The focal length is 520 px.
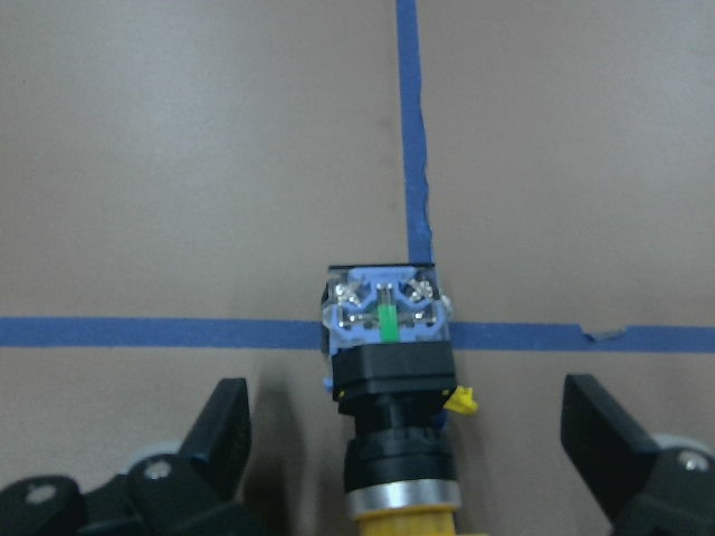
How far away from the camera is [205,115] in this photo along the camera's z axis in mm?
209

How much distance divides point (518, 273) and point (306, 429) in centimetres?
9.2

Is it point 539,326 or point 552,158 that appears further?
point 552,158

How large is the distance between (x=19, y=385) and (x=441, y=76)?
197 millimetres

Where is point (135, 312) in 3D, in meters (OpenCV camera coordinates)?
(-0.075, 0.015, 0.169)

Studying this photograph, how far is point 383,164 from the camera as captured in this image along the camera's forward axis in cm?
20.5

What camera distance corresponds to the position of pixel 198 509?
85 mm

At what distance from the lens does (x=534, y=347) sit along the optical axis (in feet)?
0.58

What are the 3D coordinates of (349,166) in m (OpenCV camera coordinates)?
(-0.007, -0.039, 0.203)

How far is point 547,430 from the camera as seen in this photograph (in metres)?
0.16

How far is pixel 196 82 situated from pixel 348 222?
0.09 meters

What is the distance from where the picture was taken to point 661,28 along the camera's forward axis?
26.1 centimetres

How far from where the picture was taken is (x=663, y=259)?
197 mm

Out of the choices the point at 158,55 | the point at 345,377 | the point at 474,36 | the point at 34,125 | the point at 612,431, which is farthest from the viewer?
the point at 474,36

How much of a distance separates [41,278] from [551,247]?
178 millimetres

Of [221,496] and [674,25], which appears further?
[674,25]

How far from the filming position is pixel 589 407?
0.13m

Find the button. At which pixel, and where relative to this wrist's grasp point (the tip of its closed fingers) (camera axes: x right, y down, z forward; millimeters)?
[387,367], offset (-6, -12, -21)
